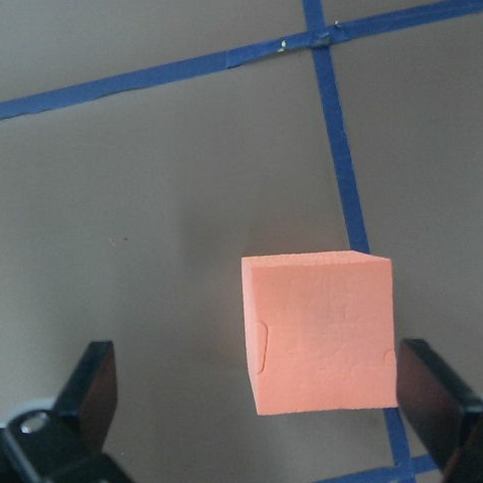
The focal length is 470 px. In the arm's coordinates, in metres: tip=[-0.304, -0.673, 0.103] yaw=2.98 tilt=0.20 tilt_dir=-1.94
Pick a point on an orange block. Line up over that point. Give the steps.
Orange block: pixel (319, 327)
Where the gripper would land: (247, 332)
Gap right in the image ≈ 0.029 m
Gap up in the image ≈ 0.002 m
Image right, in the arm's axes = (cos(yaw), sin(yaw)) = (cos(2.98), sin(2.98)) = (-0.987, 0.161)
Image up, in the arm's axes = (-sin(yaw), cos(yaw)) = (-0.161, -0.987)
Move = gap right × image right + gap up × image up = 0.029 × (-0.987, 0.161) + 0.002 × (-0.161, -0.987) = (-0.029, 0.003) m
Goal = tip + move = (-0.304, -0.673) + (-0.029, 0.003) = (-0.333, -0.670) m
Distance to move = √((-0.029)² + 0.003²) = 0.029 m
Already lined up (within 0.02 m)? 0.029 ≥ 0.02, so no
